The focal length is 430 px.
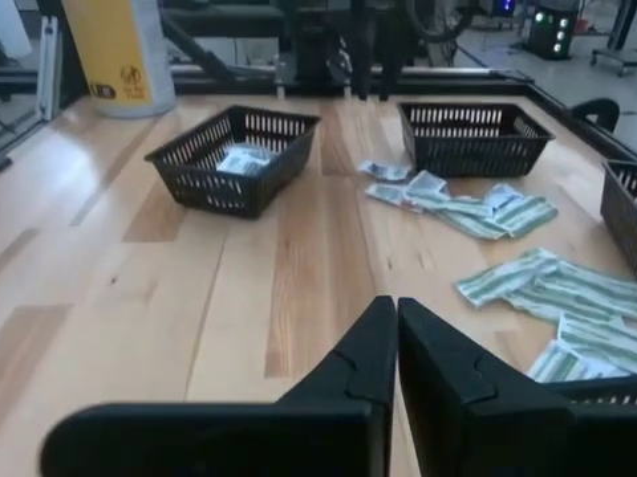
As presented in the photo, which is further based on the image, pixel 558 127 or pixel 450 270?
pixel 558 127

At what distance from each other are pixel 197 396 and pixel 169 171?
21.6cm

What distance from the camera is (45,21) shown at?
0.611 m

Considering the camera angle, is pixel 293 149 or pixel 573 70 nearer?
pixel 293 149

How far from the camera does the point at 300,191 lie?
0.449m

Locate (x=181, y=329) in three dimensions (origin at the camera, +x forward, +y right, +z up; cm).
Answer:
(29.4, -9.0, -6.0)

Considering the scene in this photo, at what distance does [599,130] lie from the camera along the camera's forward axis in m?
0.539

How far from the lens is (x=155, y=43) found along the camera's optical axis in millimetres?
594

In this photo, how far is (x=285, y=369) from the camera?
264mm

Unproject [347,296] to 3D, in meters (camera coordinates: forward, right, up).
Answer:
(0.318, 0.022, -0.043)

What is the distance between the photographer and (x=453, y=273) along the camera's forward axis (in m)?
0.338

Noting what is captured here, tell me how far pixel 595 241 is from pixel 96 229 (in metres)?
0.450

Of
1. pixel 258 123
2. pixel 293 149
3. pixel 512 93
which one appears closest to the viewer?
pixel 293 149

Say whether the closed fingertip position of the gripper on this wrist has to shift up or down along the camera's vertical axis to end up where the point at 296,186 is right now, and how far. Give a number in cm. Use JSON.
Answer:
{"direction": "up", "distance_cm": 7.4}

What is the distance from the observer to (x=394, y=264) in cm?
34.9

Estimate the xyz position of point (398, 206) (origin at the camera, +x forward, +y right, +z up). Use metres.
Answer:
(0.421, 0.080, 0.032)

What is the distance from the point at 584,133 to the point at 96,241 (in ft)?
1.960

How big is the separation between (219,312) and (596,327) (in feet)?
0.860

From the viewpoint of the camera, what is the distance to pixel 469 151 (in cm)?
44.3

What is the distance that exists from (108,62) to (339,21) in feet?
1.152

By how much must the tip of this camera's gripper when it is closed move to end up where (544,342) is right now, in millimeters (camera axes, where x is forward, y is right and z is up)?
(166, 131, -51)

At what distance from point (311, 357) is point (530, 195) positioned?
0.306 metres

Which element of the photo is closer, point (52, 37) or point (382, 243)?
point (382, 243)

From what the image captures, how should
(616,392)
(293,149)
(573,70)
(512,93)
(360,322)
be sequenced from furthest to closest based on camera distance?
(573,70)
(512,93)
(293,149)
(616,392)
(360,322)

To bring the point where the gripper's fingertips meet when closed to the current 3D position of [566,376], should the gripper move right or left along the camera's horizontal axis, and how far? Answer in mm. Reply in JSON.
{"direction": "right", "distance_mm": 129}

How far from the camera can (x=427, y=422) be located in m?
0.075

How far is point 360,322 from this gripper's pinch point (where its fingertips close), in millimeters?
23
